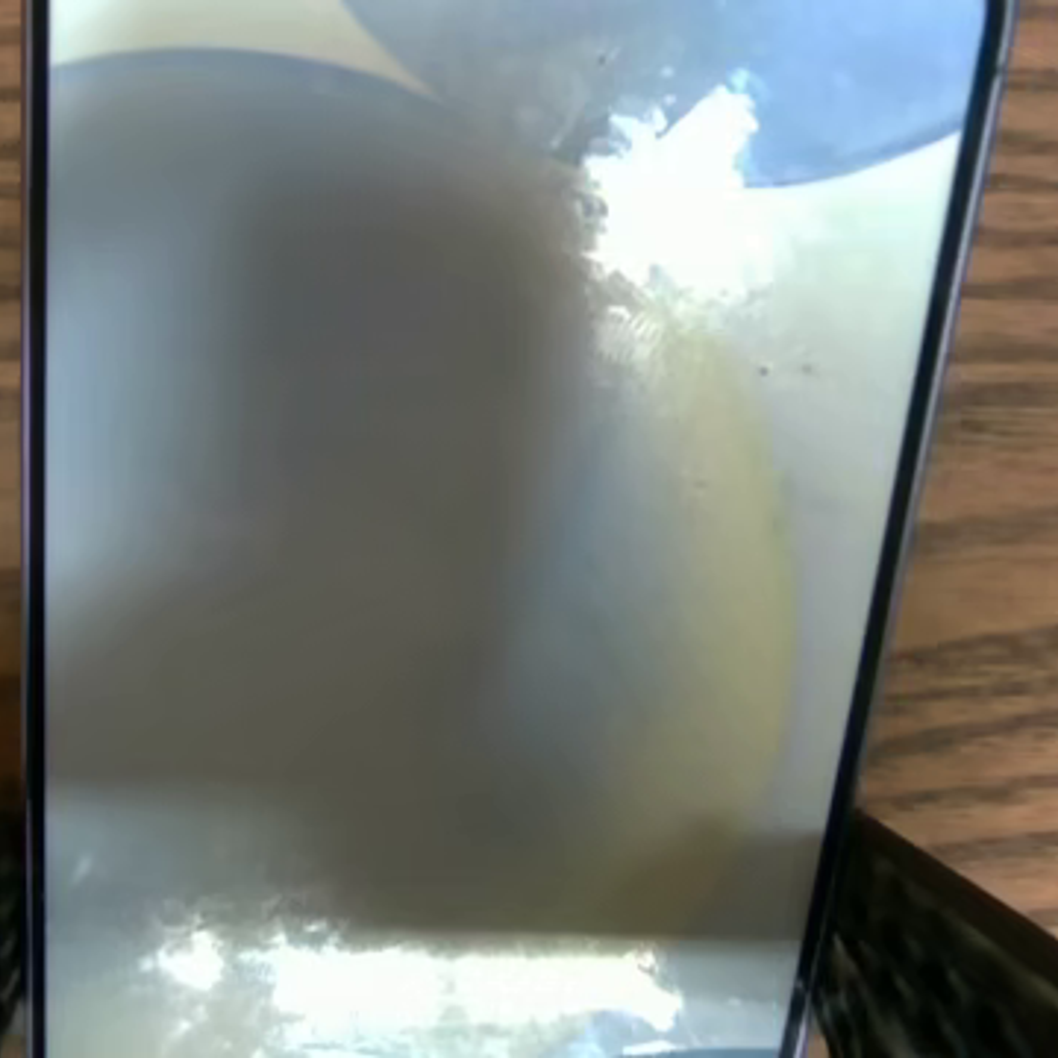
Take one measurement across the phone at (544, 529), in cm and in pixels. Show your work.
Actual size ≈ 7.5 cm
Opposite edges: (27, 529), (906, 529)
Size in pixels = 906 − 27 = 879 px
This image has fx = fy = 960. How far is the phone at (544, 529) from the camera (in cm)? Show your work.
Depth = focal length × actual size / size in pixels = 960 × 7.5 / 879 = 8.2 cm
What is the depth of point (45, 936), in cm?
8.8
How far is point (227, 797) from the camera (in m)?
0.09
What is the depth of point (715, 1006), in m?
0.09
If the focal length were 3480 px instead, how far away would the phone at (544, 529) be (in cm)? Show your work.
Depth = focal length × actual size / size in pixels = 3480 × 7.5 / 879 = 29.7 cm
